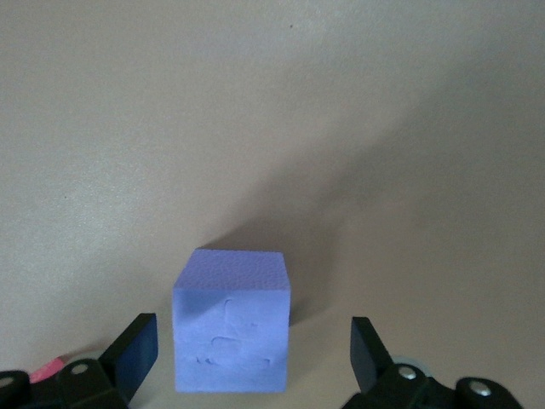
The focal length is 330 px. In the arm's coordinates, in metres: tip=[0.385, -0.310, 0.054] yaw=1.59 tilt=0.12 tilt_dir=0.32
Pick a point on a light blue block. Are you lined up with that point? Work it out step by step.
Light blue block: pixel (230, 294)
Spot straight below the gripper: (254, 330)
Gap right in the image ~ -0.012 m
Gap up in the image ~ 0.020 m
Image right, in the arm's axes = (cos(yaw), sin(yaw)) = (cos(1.59), sin(1.59)) = (-0.019, 1.000)
Image up, in the arm's axes = (-sin(yaw), cos(yaw)) = (-1.000, -0.019)
Move = gap right * image right + gap up * image up = -0.012 * (-0.019, 1.000) + 0.020 * (-1.000, -0.019) = (-0.020, -0.012) m
New position = tip + move = (0.385, -0.310) + (-0.020, -0.012) = (0.365, -0.322) m
Distance to move = sqrt((-0.020)**2 + (-0.012)**2) = 0.023 m
Lined up (within 0.02 m)? 0.023 >= 0.02, so no
